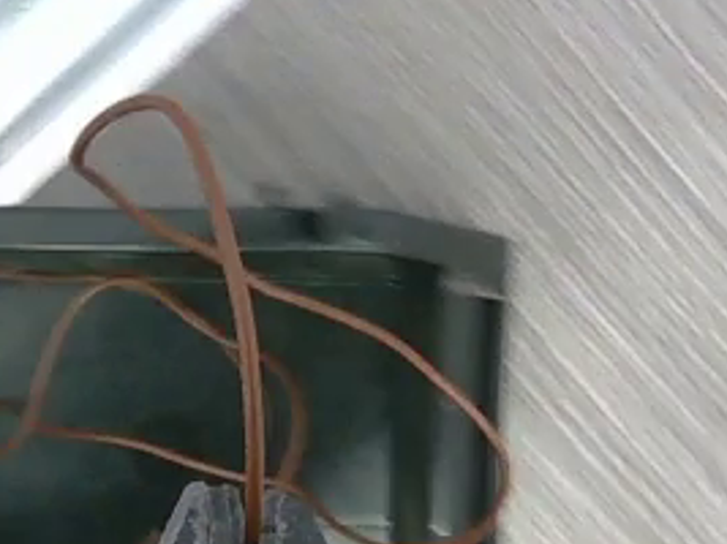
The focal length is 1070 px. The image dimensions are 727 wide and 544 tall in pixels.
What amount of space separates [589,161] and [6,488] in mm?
191

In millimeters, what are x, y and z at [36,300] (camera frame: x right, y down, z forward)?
(-91, 8, 293)

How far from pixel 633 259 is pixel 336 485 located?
10.7 cm

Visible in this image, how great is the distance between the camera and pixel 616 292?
316mm

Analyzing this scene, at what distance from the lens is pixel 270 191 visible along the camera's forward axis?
0.307 metres

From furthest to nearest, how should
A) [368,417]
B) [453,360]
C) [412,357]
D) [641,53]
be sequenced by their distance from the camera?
[641,53]
[368,417]
[412,357]
[453,360]

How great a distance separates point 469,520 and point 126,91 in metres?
0.153

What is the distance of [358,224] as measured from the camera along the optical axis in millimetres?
238

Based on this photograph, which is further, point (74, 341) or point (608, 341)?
point (608, 341)

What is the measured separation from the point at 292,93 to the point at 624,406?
131mm

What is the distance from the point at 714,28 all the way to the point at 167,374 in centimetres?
18.5

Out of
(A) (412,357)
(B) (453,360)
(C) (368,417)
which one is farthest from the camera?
(C) (368,417)

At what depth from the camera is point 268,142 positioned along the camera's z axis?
12.12 inches

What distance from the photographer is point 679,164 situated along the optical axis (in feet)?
1.052

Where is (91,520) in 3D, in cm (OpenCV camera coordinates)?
(-7.7, 7.0, 29.3)

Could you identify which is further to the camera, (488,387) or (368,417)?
(368,417)

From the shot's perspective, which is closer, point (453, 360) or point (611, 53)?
point (453, 360)

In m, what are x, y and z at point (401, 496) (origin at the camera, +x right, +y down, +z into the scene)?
(0.010, 0.062, 0.293)

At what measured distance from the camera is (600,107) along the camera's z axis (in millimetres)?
319

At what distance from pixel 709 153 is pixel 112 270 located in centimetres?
17.3

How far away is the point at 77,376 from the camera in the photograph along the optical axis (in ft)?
0.963

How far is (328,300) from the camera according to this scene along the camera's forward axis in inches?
11.72

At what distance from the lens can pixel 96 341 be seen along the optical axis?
0.295 meters
